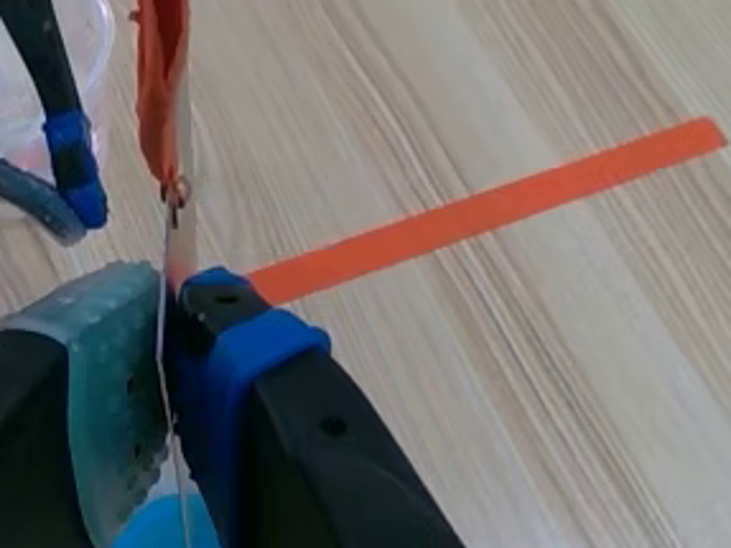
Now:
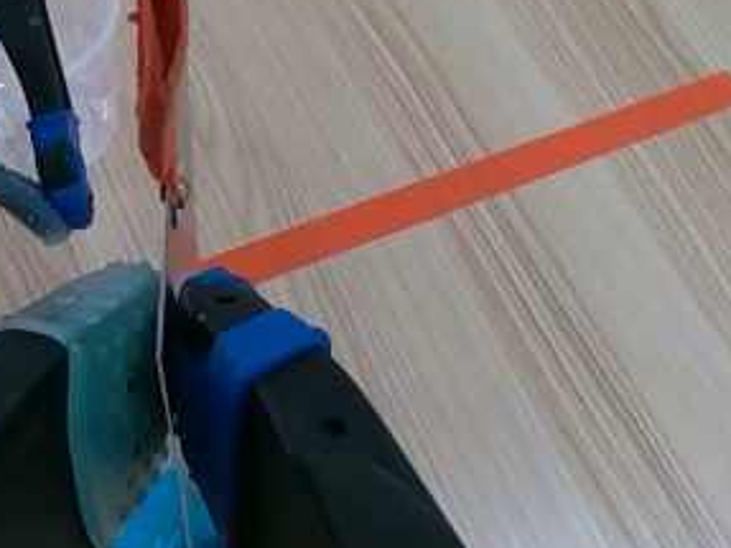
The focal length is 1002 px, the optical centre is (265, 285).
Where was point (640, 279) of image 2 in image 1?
[621, 319]
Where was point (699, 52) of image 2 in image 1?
[680, 98]
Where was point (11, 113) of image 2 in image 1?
[2, 143]
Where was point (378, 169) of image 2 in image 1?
[364, 206]
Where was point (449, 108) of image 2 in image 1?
[435, 147]
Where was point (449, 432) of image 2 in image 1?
[431, 468]
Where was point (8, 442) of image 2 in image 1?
on the gripper
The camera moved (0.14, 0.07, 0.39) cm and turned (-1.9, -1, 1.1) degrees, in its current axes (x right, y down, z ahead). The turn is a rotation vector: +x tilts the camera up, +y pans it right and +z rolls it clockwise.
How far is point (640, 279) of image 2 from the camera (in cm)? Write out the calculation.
Same point in image 1: (621, 319)
Lens distortion: small
Corrected for the turn = (621, 319) rotated by (1.9, 1, -1.1) degrees = (641, 279)
Disparity in x = 641 - 640 = 1 px, too small to triangulate
Estimated depth ≈ 44.7 cm
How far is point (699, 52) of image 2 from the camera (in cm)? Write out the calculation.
Same point in image 1: (680, 98)
Lens distortion: small
Corrected for the turn = (680, 98) rotated by (1.9, 1, -1.1) degrees = (700, 54)
Disparity in y = 54 - 52 = 2 px, too small to triangulate
Estimated depth ≈ 50.0 cm
